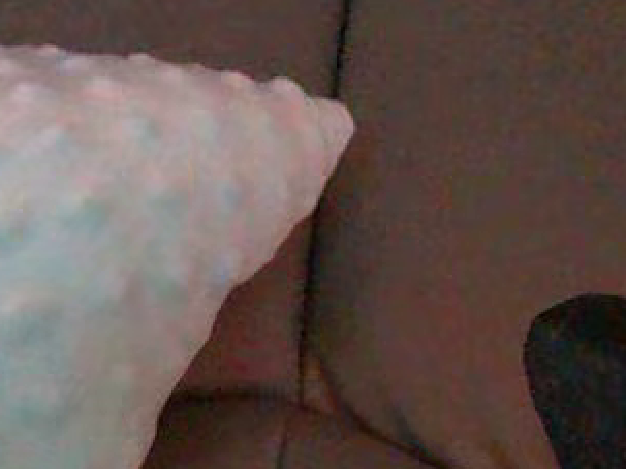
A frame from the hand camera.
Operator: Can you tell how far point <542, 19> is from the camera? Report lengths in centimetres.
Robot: 32.4
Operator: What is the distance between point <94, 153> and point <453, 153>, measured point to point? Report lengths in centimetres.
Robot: 14.6
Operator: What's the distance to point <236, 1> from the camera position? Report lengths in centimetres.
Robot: 32.8
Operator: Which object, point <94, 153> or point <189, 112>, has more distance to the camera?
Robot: point <189, 112>
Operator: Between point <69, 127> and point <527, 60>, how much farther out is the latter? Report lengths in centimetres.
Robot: 13.0
